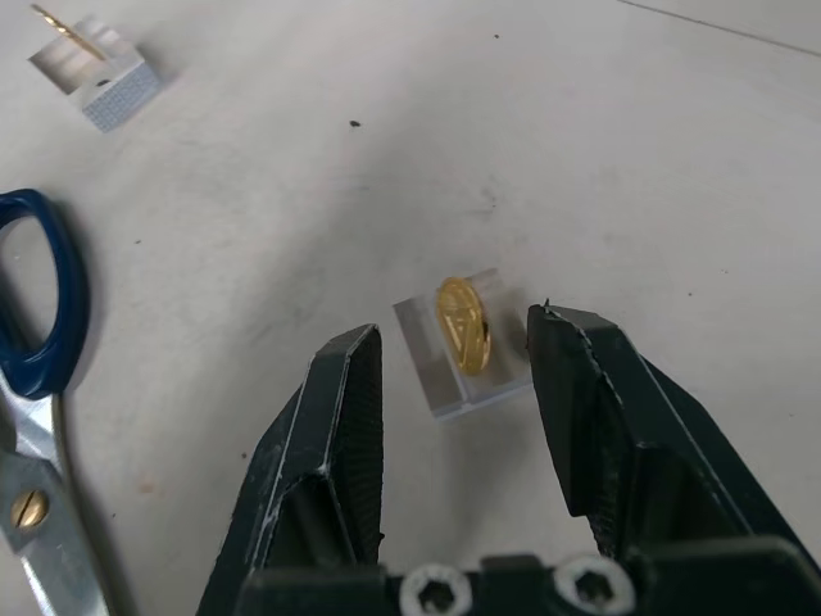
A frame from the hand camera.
At what distance from the camera does the gold coin appear? Use a full sentence.
=> Along the camera's viewing axis, the gold coin is 127 millimeters out.
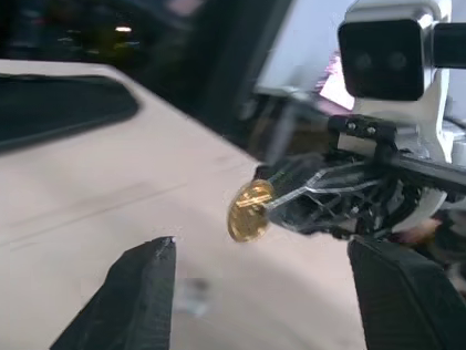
At what distance from the camera does the gold coin appear? Use a full sentence.
=> Along the camera's viewing axis, the gold coin is 148 millimeters out.
